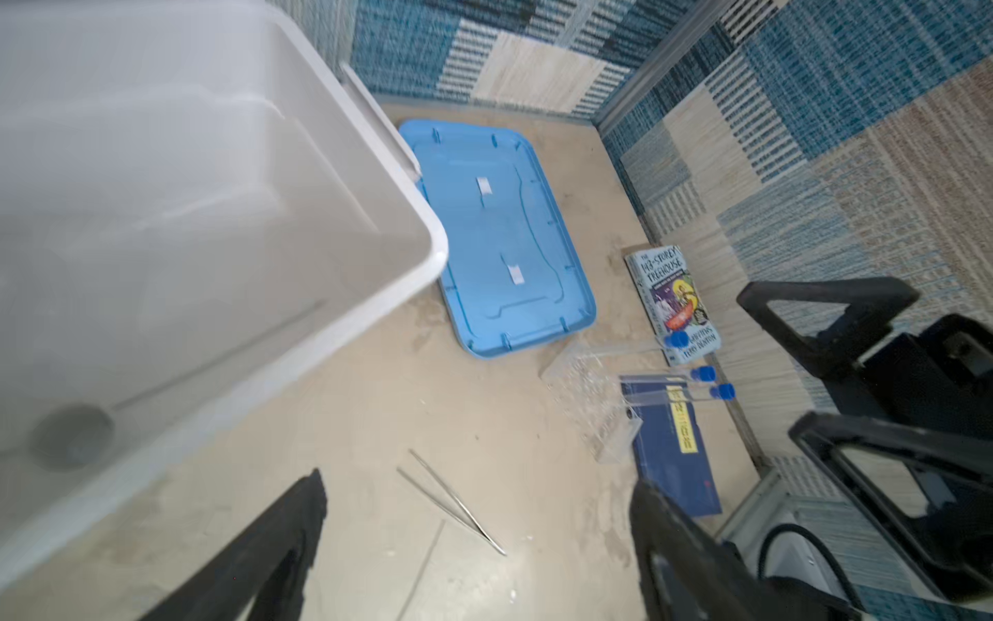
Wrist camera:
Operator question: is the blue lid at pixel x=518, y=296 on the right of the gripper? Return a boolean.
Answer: true
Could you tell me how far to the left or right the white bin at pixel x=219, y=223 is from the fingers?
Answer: Maybe 0.248 metres to the left.
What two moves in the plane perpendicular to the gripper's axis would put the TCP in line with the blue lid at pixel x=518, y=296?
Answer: It's 0.064 metres to the right and 0.126 metres down.
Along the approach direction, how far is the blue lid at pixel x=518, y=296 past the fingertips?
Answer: About 0.376 metres.
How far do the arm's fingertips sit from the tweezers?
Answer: Something like 0.316 metres.
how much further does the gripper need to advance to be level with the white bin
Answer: Something like 0.279 metres.
